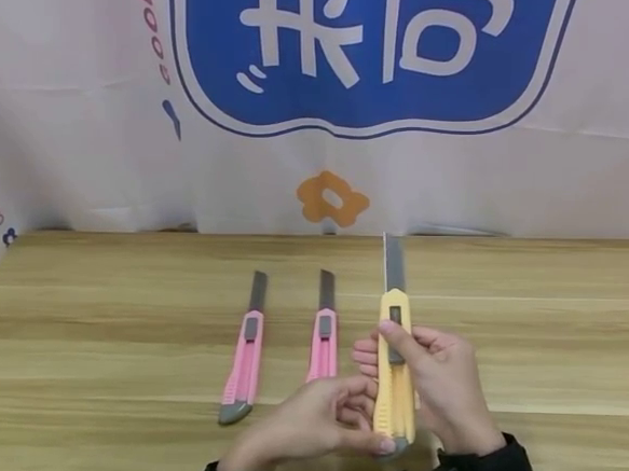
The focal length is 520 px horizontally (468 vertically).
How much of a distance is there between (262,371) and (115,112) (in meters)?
0.377

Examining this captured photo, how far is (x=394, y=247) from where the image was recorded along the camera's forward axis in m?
0.445

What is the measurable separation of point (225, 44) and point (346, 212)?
28.4 centimetres

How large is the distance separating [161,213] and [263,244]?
157 mm

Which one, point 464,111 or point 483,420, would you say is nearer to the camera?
point 483,420

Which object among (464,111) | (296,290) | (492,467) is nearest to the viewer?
(492,467)

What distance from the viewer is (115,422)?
52.4 cm

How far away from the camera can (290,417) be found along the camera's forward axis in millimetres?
388

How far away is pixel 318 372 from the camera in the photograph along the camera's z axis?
0.559 m

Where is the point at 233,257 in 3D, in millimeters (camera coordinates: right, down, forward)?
(-112, 34, 722)

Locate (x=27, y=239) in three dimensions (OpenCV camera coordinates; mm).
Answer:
(-414, 8, 756)

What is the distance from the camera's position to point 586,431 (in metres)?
0.508

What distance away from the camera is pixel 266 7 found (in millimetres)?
511

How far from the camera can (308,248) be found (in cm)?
72.9

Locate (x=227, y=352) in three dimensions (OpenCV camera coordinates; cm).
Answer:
(-10.0, 15.0, 59.1)

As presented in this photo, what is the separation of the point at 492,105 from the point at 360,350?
34.3 centimetres

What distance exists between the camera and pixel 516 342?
0.594 m

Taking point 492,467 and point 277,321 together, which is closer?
point 492,467

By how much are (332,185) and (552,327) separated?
333 millimetres

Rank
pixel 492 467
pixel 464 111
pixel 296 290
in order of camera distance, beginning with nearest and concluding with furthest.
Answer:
pixel 492 467 < pixel 464 111 < pixel 296 290

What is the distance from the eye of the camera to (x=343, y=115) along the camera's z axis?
60.4 centimetres

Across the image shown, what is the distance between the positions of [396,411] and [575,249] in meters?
0.442
